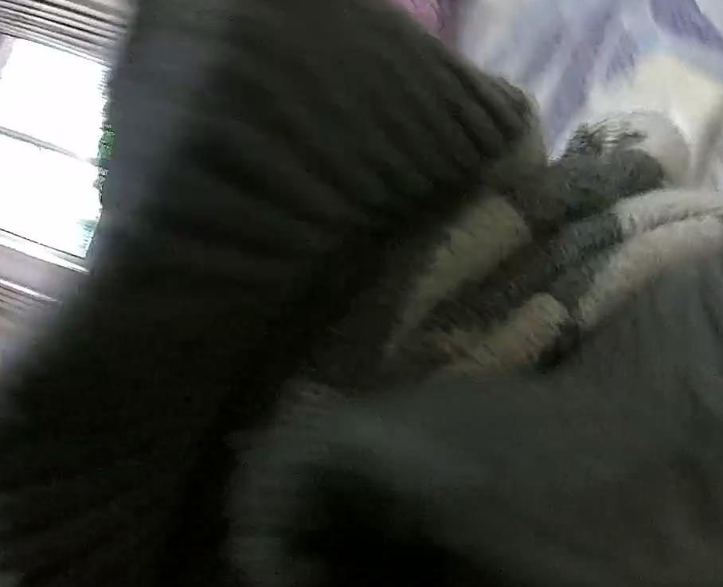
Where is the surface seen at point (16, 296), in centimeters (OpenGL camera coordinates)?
(-227.3, 3.2, -267.7)

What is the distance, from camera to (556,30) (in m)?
0.592

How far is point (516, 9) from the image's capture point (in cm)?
69.0

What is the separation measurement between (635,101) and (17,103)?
132.84 inches

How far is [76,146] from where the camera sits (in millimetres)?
2718

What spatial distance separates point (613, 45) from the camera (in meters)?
0.491

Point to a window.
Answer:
[30,150]

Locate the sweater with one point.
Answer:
[428, 389]

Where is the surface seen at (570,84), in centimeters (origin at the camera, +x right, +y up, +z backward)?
(27.6, 26.7, -54.4)

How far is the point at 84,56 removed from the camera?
2.432m

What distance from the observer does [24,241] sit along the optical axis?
8.888 feet

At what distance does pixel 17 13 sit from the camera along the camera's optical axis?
2115 mm

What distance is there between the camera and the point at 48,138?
2624 mm
